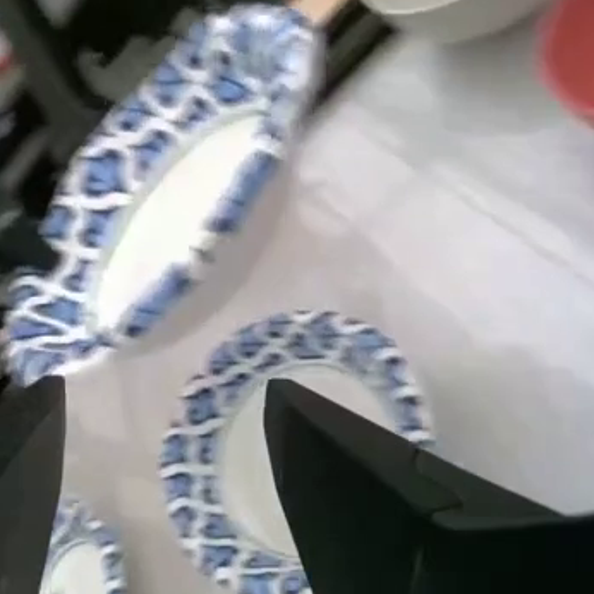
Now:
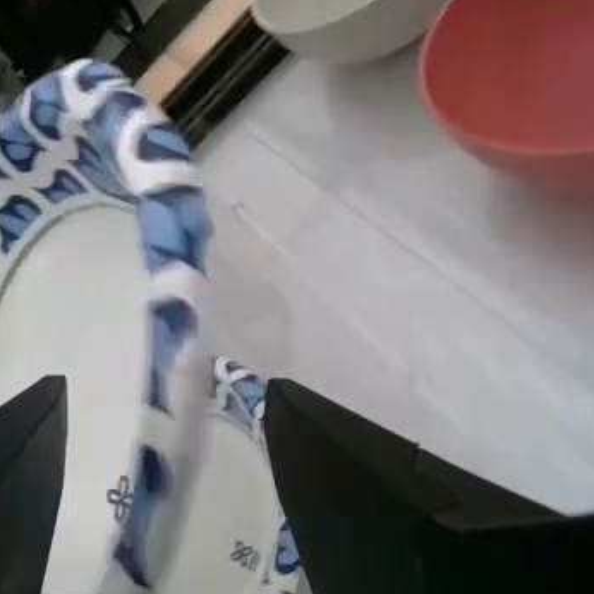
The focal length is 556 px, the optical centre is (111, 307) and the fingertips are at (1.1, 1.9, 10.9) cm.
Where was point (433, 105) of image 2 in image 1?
[554, 78]
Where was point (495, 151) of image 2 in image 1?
out of view
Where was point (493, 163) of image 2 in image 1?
out of view
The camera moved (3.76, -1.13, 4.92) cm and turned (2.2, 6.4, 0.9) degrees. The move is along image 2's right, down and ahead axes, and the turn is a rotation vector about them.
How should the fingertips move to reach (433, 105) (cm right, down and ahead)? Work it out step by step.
In image 1: (554, 78)
Lens distortion: small, but the point shifts too little to triangulate reliably
Depth ≈ 26.0 cm
Right of the camera ≈ 15.2 cm
Down from the camera ≈ -9.6 cm
From the fingertips = (right, down, depth) - fingertips = (15.2, -9.6, 26.0) - (1.1, 1.9, 10.9) = (14.1, -11.5, 15.1) cm
Between the fingers? no
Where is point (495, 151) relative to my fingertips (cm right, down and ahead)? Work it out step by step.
In image 1: out of view, so can't triangulate
Depth ≈ 23.1 cm
Right of the camera ≈ 16.2 cm
Down from the camera ≈ -6.5 cm
From the fingertips = (right, down, depth) - fingertips = (16.2, -6.5, 23.1) - (1.1, 1.9, 10.9) = (15.1, -8.4, 12.2) cm
Between the fingers? no
